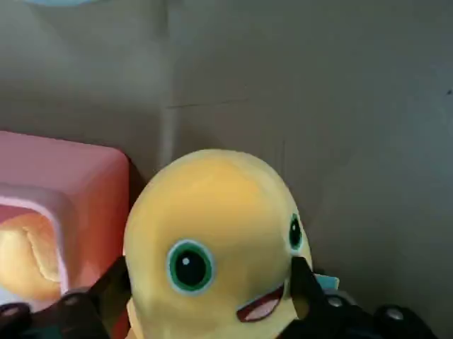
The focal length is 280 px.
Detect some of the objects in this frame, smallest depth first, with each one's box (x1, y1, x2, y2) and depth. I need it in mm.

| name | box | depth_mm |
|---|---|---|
| pink plastic bin | [0, 131, 129, 294] | 141 |
| bread bun | [0, 213, 60, 301] | 199 |

